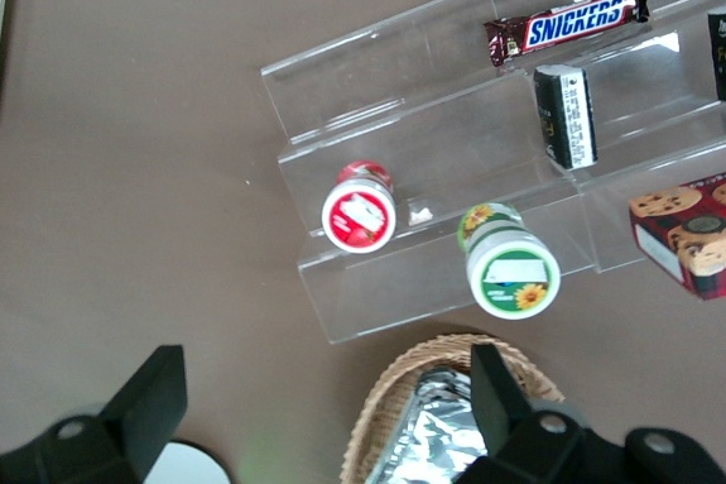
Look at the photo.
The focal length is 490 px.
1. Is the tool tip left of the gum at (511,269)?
Yes.
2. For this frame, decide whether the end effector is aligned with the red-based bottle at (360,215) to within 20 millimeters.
Yes.
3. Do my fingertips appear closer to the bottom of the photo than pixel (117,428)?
No.
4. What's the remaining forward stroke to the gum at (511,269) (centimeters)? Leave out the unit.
14.4
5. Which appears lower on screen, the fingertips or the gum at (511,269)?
The fingertips.
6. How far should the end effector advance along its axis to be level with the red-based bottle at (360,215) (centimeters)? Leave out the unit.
20.9
